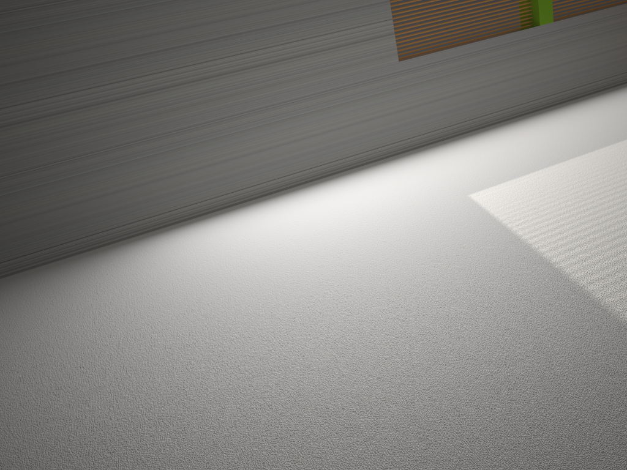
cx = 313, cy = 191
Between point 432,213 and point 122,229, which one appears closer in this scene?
point 432,213

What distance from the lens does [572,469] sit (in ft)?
4.18

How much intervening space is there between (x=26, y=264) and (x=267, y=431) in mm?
2360

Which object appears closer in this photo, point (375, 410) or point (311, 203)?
point (375, 410)

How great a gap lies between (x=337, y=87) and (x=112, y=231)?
5.80 ft

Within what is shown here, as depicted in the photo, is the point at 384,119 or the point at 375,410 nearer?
the point at 375,410

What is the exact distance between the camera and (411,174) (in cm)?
354

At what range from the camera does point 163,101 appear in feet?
11.0

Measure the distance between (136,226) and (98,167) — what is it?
445 millimetres

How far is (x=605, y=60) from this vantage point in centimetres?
455

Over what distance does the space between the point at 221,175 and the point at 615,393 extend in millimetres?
2650

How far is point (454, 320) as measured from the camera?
1931mm

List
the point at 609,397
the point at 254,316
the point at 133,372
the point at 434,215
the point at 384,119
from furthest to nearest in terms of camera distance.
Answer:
the point at 384,119 → the point at 434,215 → the point at 254,316 → the point at 133,372 → the point at 609,397

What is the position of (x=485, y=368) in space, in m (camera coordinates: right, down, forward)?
(0.53, 0.54, 1.66)

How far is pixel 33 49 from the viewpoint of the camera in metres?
3.05

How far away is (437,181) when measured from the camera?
10.9 feet

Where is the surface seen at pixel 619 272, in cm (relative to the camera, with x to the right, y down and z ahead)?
(113, 30, 200)

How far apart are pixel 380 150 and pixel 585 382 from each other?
8.56 ft

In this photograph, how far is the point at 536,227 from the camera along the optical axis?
97.7 inches

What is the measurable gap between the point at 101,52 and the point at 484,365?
2.69 m

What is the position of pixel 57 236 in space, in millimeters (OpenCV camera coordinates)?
(-1573, 275, 3322)

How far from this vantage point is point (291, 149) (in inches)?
147

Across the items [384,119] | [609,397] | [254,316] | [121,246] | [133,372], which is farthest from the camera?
[384,119]
